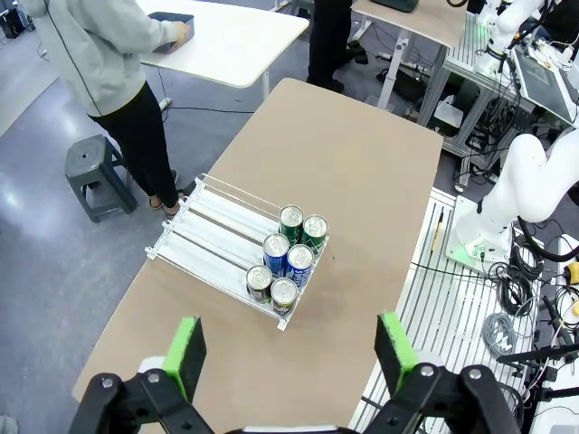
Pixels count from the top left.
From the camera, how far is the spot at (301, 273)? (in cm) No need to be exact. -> 65 centimetres.
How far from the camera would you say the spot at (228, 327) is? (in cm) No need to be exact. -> 69 centimetres.
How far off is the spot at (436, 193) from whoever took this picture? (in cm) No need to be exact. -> 106 centimetres.
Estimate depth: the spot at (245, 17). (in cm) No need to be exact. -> 132 centimetres.
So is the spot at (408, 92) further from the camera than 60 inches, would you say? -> Yes.
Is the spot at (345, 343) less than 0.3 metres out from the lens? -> No.
